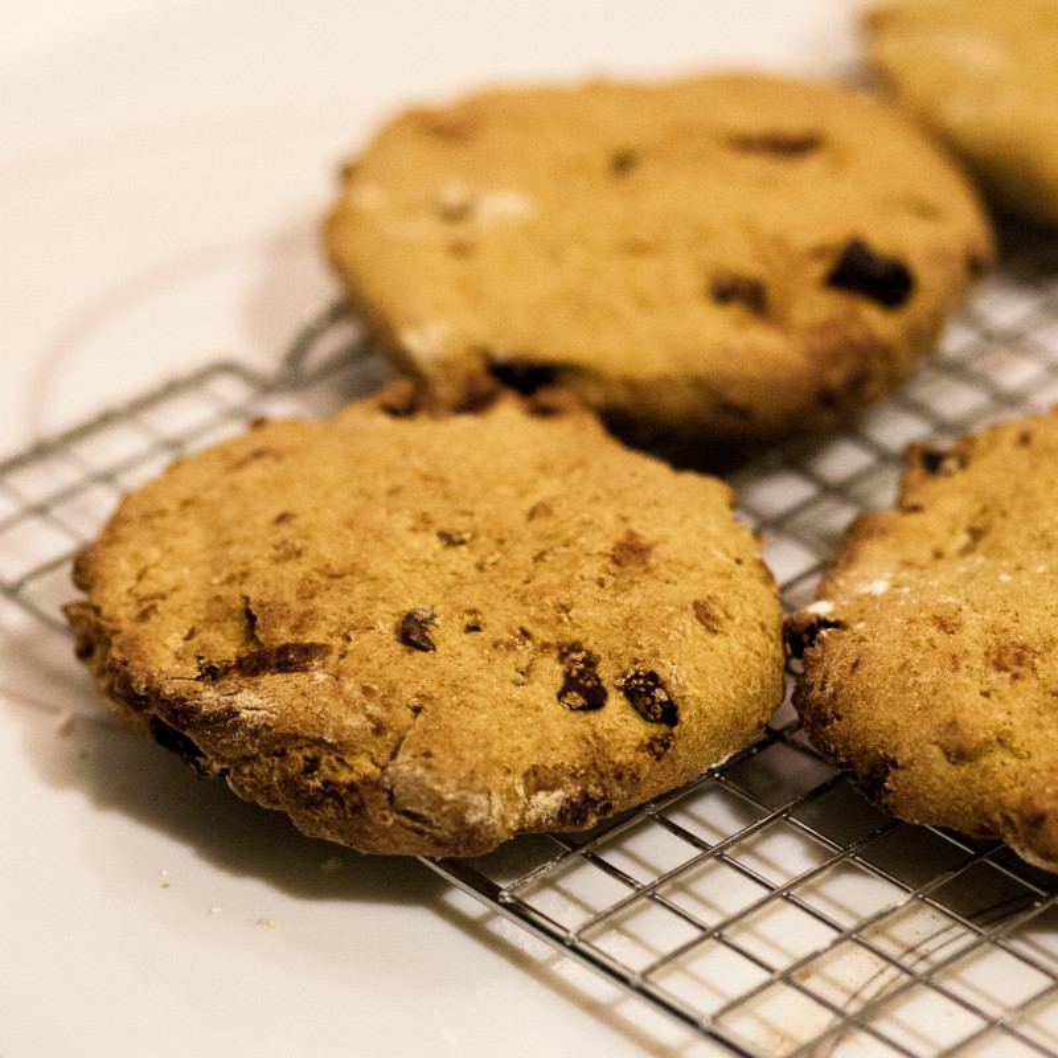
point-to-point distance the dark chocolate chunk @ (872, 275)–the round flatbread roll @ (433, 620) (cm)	9.1
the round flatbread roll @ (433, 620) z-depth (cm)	24.3
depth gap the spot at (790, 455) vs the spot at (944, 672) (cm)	6.4
